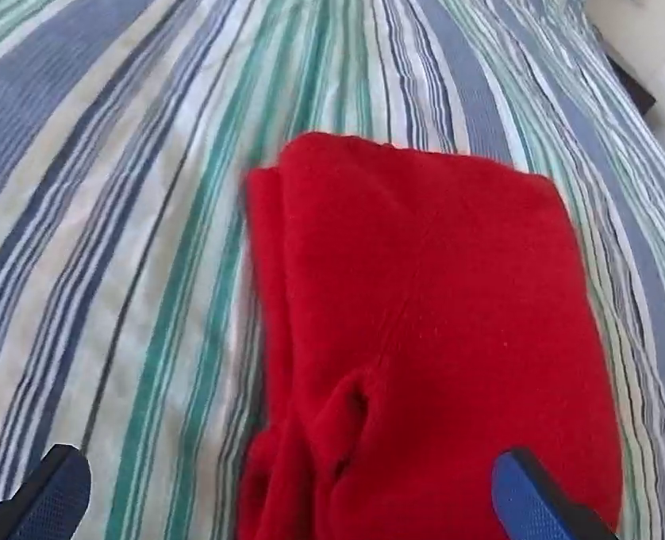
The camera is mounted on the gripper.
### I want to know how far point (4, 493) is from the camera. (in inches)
approx. 5.0 in

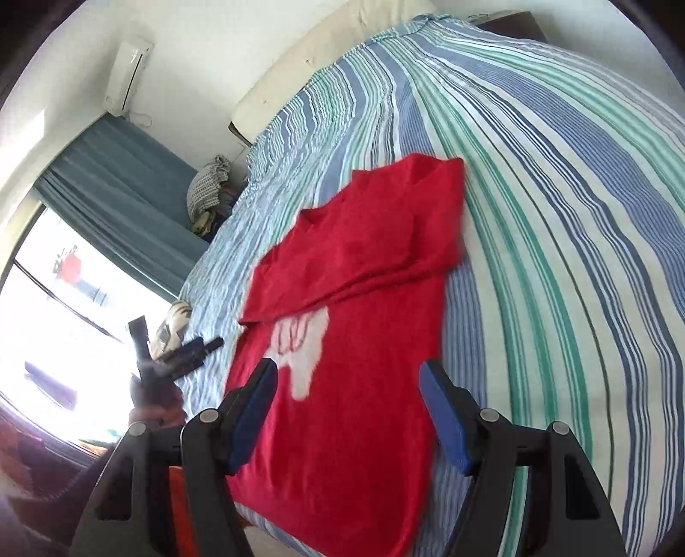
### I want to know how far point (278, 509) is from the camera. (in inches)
approx. 7.3 in

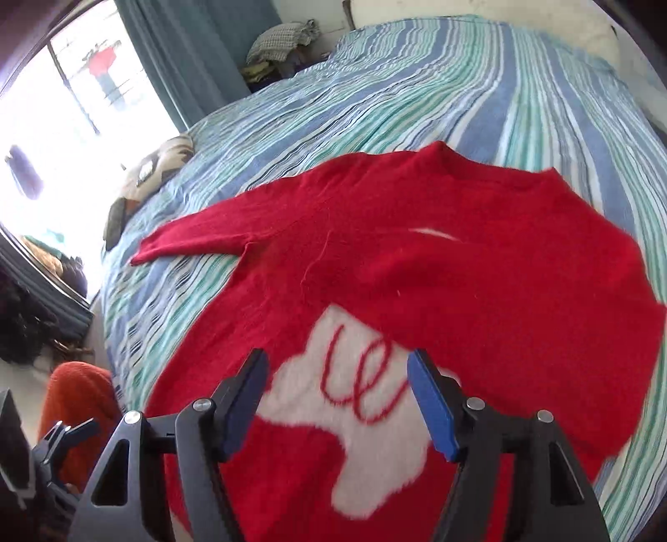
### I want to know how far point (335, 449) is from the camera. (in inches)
approx. 5.0 in

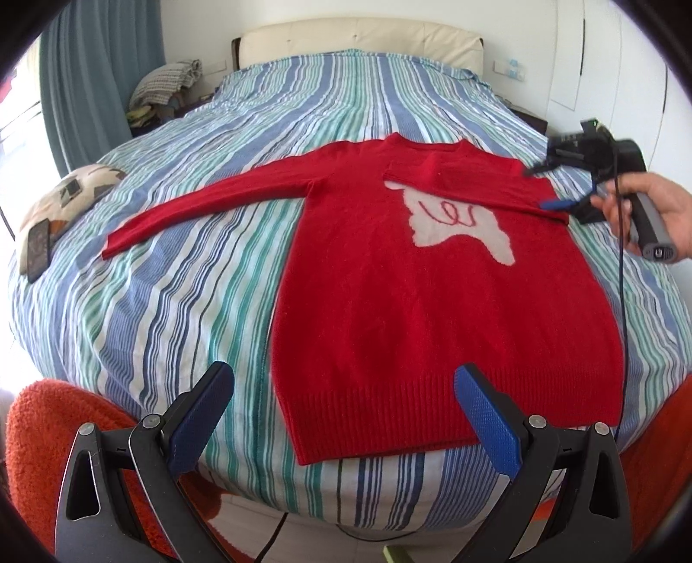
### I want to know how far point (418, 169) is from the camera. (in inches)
approx. 14.6 in

